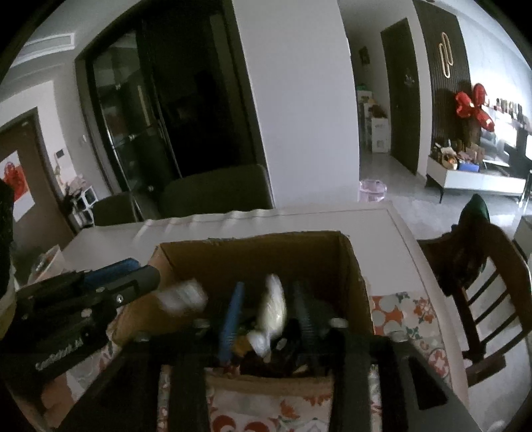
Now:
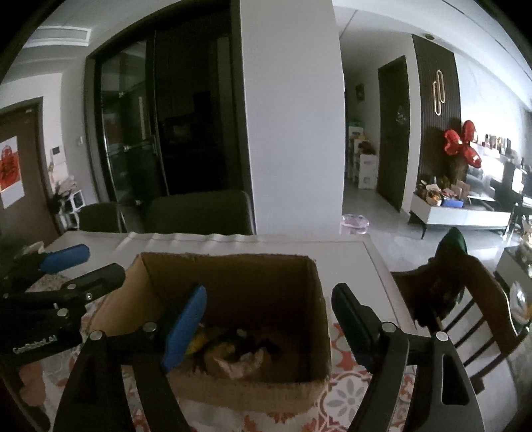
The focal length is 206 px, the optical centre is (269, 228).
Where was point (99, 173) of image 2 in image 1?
[108, 166]
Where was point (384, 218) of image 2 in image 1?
[400, 182]
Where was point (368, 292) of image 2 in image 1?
[395, 262]
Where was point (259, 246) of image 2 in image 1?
[281, 220]
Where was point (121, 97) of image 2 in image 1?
[118, 89]
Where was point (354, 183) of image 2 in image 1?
[368, 147]
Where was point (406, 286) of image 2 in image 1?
[430, 254]
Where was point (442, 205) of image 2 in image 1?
[458, 169]
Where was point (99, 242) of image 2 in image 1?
[116, 235]
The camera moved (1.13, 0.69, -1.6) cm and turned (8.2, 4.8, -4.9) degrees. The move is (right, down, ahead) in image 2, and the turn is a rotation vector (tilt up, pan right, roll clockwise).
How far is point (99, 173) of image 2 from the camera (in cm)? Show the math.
Same point in image 1: (108, 166)
Lens distortion: too large to triangulate
Depth by eye ≈ 138.7 cm
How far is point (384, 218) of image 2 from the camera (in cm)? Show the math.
Same point in image 1: (400, 182)
Lens distortion: too large to triangulate
Depth by eye ≈ 220.8 cm
